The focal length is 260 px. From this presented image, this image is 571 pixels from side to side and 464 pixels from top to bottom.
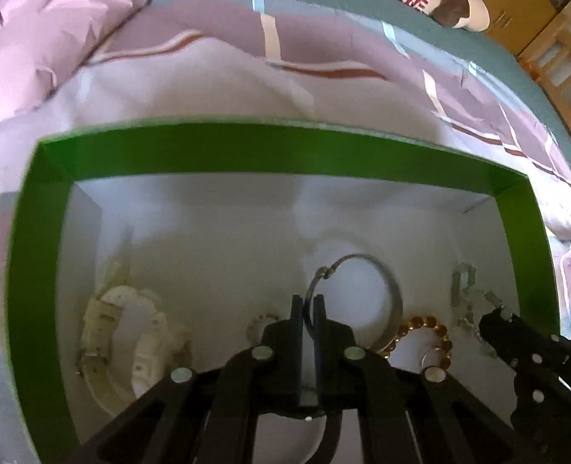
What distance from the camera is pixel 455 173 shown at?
11.9cm

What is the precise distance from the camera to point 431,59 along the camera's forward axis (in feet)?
0.93

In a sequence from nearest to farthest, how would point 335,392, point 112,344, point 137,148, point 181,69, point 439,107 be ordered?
point 335,392
point 137,148
point 112,344
point 181,69
point 439,107

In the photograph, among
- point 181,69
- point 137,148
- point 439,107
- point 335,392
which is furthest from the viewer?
point 439,107

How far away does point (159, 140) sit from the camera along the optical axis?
0.08 m

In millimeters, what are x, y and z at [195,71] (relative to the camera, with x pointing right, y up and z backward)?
(-78, 134, -179)

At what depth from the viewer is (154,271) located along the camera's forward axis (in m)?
0.12

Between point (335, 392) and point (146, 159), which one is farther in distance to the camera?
point (146, 159)

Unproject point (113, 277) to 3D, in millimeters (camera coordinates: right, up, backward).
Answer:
(-88, -23, -110)

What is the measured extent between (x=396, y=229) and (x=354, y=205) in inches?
1.44

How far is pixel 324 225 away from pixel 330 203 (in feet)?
0.04

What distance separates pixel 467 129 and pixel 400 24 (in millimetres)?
263

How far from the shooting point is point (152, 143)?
0.08m

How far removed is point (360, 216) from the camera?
154 mm

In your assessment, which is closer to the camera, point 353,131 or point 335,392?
point 335,392

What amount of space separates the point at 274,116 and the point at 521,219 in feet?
0.63

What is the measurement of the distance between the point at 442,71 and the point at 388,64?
125 mm

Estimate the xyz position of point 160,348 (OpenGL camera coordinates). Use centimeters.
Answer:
(-4.9, -4.4, -8.4)

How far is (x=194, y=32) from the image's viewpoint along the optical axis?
0.18 m

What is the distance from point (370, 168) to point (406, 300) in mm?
89

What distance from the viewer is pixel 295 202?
142 mm

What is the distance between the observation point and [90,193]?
103 millimetres

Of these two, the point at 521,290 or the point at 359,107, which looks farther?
the point at 359,107
